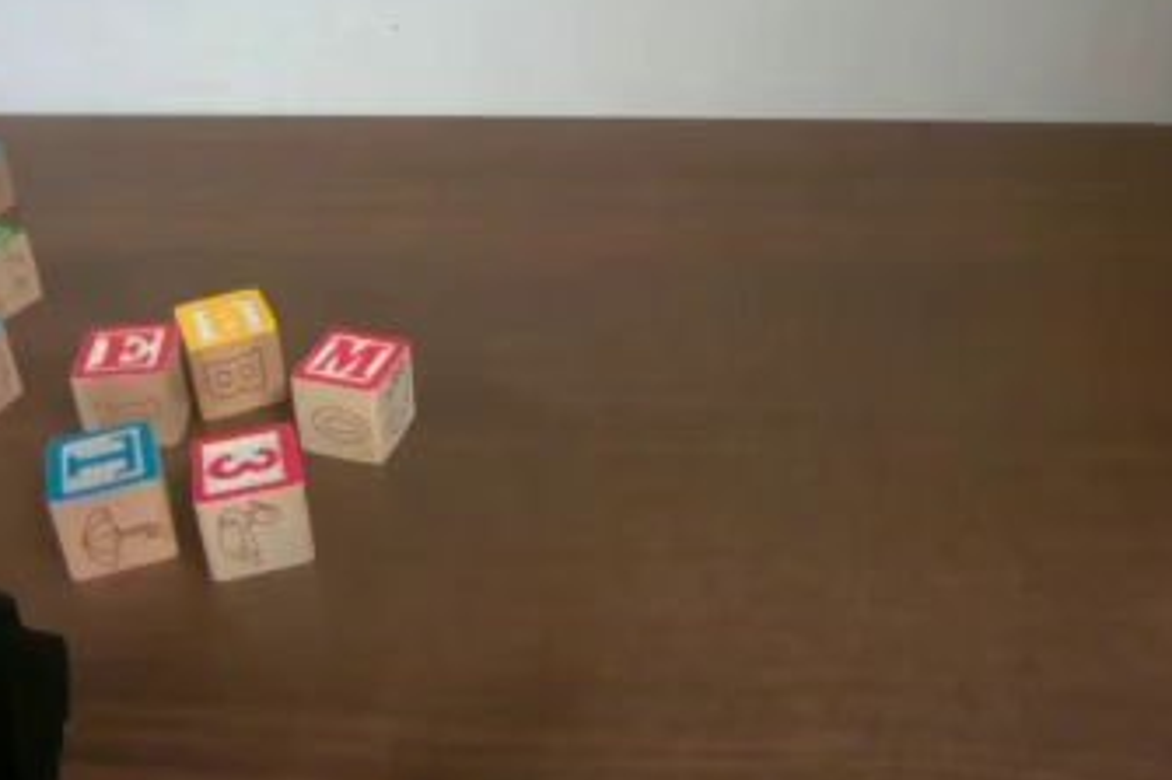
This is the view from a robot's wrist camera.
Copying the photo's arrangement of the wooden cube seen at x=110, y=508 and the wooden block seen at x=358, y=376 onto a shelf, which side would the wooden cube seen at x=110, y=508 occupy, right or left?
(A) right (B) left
B
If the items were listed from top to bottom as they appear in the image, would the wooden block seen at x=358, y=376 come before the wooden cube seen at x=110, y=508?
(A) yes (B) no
A
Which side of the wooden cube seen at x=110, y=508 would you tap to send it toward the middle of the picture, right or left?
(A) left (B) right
A
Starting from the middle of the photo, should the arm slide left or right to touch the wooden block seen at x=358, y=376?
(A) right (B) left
B
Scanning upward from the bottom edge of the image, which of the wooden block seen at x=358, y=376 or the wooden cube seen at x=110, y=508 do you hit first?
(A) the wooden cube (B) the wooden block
A
